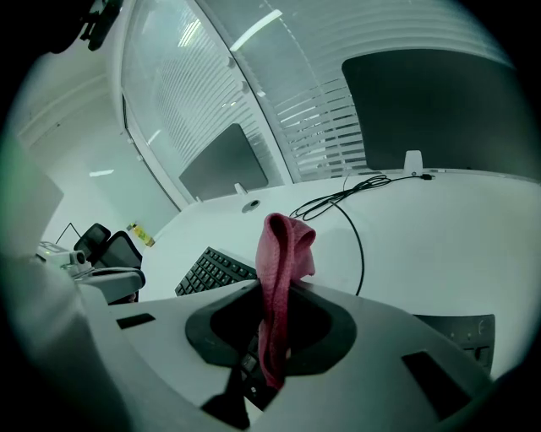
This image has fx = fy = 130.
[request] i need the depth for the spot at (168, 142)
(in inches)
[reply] 26 in
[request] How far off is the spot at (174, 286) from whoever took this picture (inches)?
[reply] 10 in
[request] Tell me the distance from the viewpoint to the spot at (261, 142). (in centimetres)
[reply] 39 cm
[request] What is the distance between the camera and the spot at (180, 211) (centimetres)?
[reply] 189 cm
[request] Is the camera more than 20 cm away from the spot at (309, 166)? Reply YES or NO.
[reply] YES
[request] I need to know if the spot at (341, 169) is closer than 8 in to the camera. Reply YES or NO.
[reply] NO
